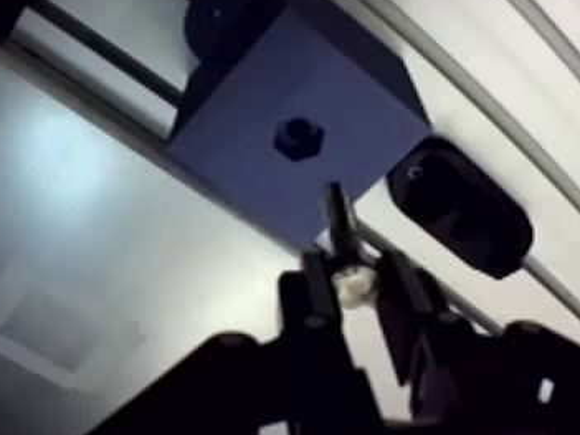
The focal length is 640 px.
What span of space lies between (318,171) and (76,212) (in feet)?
0.502

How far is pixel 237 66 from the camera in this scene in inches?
8.88

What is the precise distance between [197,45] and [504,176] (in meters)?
0.178

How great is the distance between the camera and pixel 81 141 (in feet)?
1.011

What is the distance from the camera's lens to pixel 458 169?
32.2cm

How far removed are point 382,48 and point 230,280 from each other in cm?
16.2

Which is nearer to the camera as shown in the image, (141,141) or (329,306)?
(329,306)

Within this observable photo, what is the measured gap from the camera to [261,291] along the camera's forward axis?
0.371 metres

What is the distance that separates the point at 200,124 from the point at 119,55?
9.1 centimetres

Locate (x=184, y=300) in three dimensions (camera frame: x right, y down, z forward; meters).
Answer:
(-0.063, 0.049, 0.374)

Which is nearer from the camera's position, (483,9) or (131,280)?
(483,9)

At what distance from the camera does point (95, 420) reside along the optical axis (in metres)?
0.448

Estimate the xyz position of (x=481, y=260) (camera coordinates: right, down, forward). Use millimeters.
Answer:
(101, 22, 323)

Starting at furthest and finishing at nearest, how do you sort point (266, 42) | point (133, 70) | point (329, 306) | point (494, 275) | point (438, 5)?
point (494, 275), point (133, 70), point (438, 5), point (266, 42), point (329, 306)

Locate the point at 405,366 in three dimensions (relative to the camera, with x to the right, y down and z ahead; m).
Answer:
(0.028, 0.036, 0.149)

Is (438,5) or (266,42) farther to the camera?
(438,5)

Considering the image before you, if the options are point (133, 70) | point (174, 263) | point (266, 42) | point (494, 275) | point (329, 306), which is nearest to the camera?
point (329, 306)

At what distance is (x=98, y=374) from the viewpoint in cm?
41.5

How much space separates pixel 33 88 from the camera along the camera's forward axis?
289 millimetres

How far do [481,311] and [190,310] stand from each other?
7.31 inches

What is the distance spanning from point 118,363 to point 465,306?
9.11 inches

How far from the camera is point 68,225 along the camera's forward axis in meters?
0.340

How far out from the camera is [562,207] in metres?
0.348
